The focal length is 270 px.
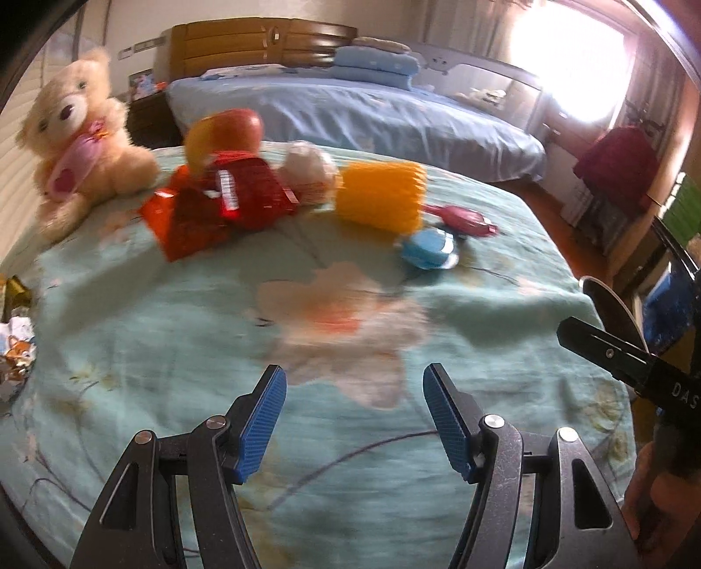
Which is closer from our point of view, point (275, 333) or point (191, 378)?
point (191, 378)

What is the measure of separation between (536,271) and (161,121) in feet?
6.973

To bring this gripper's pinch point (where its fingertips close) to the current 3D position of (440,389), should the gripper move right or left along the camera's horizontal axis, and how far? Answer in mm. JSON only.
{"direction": "right", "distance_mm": 32}

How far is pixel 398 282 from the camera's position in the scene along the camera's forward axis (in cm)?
19.1

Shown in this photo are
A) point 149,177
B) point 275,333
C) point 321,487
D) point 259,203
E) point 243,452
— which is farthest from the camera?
point 149,177

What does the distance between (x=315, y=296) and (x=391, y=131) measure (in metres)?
0.482

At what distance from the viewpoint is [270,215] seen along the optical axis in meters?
0.194

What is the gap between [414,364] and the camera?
15.1 centimetres

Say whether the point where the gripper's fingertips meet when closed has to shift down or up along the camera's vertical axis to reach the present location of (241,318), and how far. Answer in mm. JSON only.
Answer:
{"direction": "up", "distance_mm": 24}

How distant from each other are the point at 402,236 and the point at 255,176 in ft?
0.432

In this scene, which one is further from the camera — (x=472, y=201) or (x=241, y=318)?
(x=472, y=201)

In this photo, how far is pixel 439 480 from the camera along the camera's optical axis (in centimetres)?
10.9

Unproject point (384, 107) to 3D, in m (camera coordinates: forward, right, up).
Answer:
(0.481, 0.063, 0.426)

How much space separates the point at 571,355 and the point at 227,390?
25.7 centimetres

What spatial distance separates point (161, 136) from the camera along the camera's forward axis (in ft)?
4.057

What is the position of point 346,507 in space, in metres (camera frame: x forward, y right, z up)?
(0.096, -0.004, -0.094)

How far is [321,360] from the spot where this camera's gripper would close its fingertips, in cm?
2.3

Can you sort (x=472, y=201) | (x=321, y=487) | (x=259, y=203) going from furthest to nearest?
(x=472, y=201)
(x=259, y=203)
(x=321, y=487)

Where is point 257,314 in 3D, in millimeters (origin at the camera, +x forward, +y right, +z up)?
(156, -59, -9)

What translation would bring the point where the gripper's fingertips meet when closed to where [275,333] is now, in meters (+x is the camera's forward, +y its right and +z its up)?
(0.020, -0.046, 0.016)

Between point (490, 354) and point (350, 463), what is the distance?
11.4 cm

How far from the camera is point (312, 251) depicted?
20.0 cm

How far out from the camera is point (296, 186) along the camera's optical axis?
8.14 inches

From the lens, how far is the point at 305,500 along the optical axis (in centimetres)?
9.6

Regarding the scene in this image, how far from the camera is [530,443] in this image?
0.065 metres

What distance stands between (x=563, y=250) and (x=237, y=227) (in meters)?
1.871
